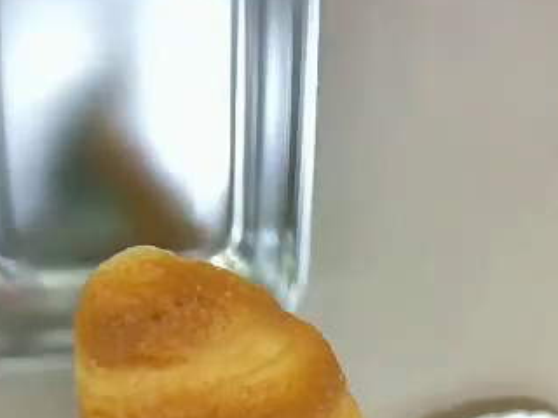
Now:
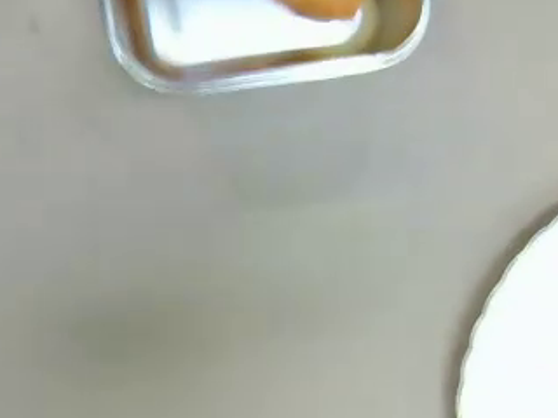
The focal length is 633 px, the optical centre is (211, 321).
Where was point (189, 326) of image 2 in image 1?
out of view
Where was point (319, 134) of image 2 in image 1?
hidden
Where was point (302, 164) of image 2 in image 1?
hidden
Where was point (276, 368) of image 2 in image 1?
out of view
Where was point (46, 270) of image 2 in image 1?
out of view
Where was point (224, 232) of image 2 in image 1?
out of view
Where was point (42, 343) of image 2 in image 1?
out of view
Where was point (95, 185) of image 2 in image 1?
out of view
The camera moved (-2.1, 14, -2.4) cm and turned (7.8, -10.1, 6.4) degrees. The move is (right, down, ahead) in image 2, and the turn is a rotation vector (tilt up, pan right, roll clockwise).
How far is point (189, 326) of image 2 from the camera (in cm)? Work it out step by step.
In image 1: out of view, so can't triangulate
Estimated depth ≈ 31.6 cm
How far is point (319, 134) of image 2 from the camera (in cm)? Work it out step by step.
In image 1: hidden, so can't triangulate
Estimated depth ≈ 29.1 cm
